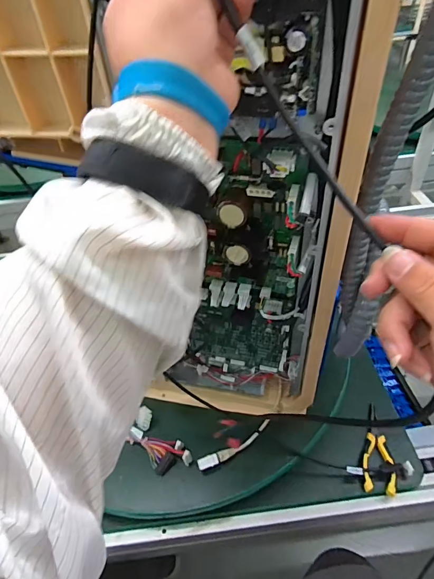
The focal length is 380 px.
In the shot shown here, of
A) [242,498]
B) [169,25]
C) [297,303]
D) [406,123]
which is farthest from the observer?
[242,498]

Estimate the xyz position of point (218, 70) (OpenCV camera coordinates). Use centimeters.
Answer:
(0.1, -12.8, 22.4)

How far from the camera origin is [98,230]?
178 millimetres

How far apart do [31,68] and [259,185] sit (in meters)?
0.25

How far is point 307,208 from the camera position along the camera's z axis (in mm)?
377

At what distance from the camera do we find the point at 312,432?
2.124 ft

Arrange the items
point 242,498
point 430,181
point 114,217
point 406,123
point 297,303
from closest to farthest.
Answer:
point 114,217 < point 406,123 < point 297,303 < point 242,498 < point 430,181

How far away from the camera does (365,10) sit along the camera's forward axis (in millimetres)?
260

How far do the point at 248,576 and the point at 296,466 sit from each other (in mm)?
569

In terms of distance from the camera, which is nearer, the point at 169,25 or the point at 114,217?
the point at 114,217

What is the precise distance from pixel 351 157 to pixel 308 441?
483 millimetres

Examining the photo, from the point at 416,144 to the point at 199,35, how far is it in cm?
132.7

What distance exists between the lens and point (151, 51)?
0.20 meters

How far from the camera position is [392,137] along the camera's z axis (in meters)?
0.34

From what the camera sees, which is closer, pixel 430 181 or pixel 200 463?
pixel 200 463

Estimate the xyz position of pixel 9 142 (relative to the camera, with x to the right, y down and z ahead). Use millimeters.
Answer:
(-239, -169, 440)

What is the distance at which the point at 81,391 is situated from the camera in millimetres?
184

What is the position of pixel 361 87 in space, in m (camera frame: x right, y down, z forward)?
(0.111, -0.155, 0.294)

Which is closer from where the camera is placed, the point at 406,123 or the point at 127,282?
the point at 127,282

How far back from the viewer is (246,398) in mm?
675

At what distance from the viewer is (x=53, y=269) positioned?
18.3cm

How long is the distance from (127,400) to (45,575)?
8.5 centimetres

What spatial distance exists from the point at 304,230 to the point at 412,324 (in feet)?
0.73
